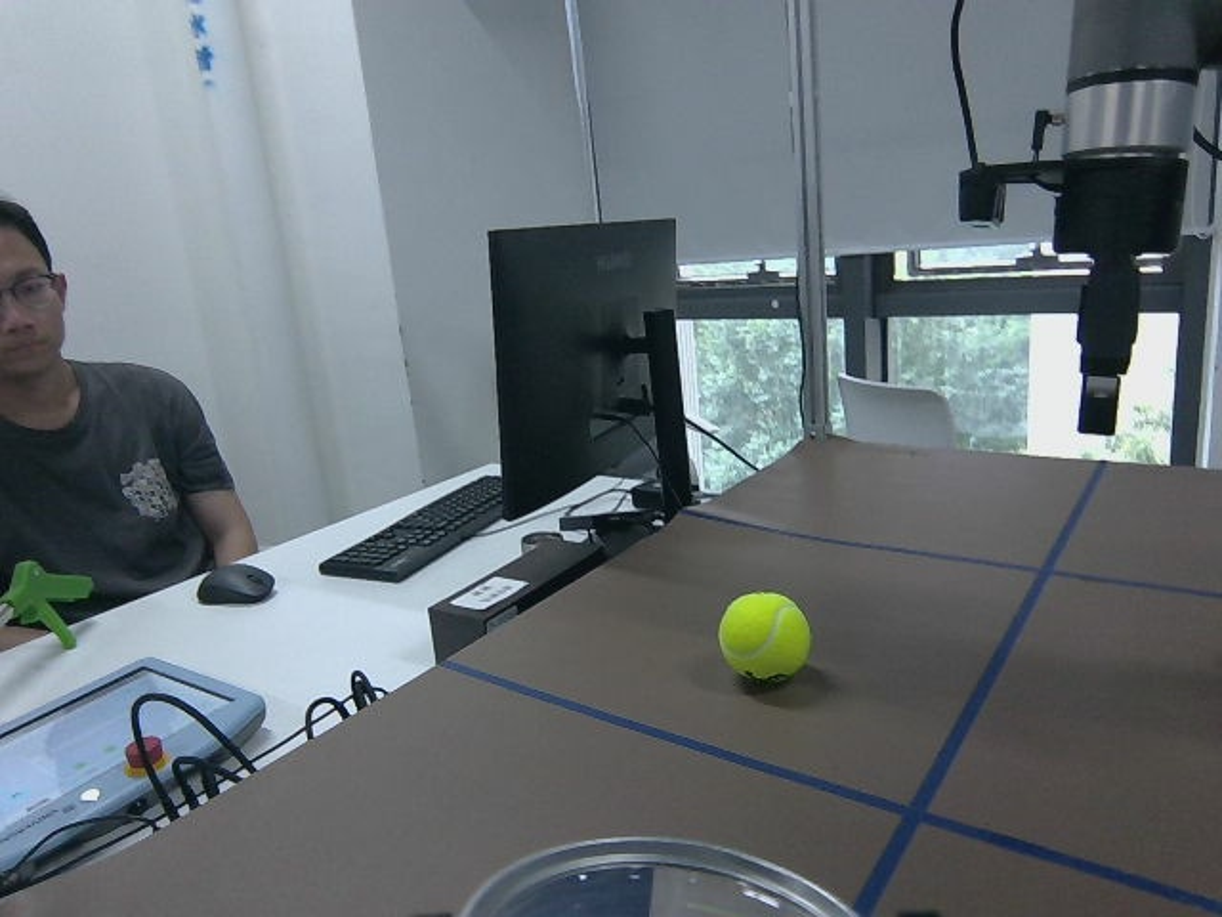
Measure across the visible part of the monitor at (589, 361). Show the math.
Physical size ≈ 32.3 cm
Edge pixels: (582, 223), (595, 475)
Apparent size = √((595 - 582)² + (475 - 223)²) = 252 px
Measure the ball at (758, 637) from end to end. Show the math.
Physical size ≈ 6.8 cm
Edge pixels: (718, 637), (810, 637)
Apparent size = 810 - 718 = 92 px
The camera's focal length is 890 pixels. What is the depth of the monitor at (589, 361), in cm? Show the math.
Distance from the camera = focal length · physical size / apparent size = 890 · 32.3 / 252 = 114.1 cm
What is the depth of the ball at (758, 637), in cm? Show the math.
Distance from the camera = focal length · physical size / apparent size = 890 · 6.8 / 92 = 65.8 cm
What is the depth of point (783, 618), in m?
0.652
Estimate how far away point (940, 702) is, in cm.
63.2
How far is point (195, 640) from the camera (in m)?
1.080
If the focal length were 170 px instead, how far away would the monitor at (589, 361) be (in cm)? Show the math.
Distance from the camera = focal length · physical size / apparent size = 170 · 32.3 / 252 = 21.8 cm
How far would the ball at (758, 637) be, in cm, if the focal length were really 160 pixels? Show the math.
Distance from the camera = focal length · physical size / apparent size = 160 · 6.8 / 92 = 11.8 cm
